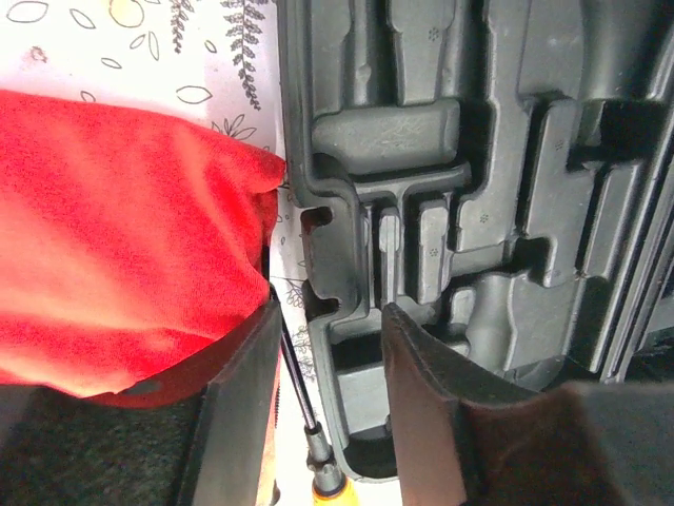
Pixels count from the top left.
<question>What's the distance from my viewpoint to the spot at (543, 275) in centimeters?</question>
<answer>17.4 cm.</answer>
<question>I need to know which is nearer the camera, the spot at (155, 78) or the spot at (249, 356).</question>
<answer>The spot at (249, 356).</answer>
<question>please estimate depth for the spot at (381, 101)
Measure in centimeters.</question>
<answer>12.4 cm.</answer>
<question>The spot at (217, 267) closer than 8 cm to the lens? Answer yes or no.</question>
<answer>No.</answer>
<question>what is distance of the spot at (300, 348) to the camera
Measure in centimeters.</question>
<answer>18.5 cm.</answer>
